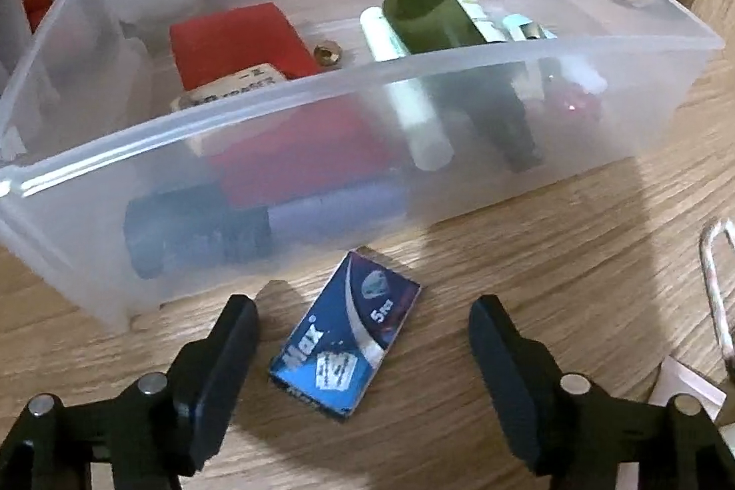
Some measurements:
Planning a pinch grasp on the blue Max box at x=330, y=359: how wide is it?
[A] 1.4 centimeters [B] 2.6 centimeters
B

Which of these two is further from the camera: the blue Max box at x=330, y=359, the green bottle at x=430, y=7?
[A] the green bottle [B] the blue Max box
A

